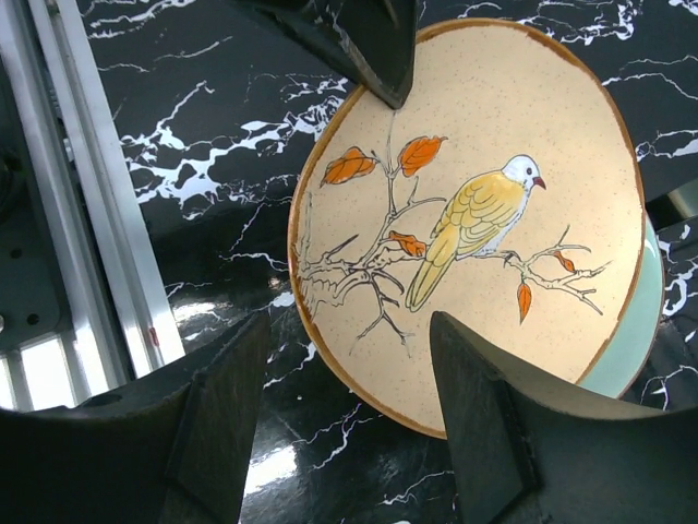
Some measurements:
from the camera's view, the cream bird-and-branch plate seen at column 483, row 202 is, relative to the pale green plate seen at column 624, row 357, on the left.
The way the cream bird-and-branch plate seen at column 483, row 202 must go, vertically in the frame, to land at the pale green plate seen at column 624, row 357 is down.
